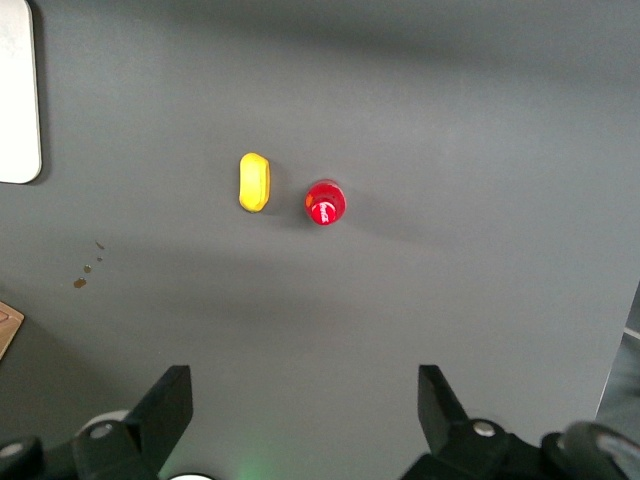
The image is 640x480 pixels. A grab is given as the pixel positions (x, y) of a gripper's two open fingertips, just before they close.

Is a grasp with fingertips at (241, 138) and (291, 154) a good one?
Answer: No

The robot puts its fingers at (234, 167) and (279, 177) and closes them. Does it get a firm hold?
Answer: Yes

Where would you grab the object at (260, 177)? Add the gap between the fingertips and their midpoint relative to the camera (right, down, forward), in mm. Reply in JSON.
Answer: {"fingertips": [[238, 181], [276, 184]], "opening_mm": 56, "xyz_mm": [-97, -83, 558]}

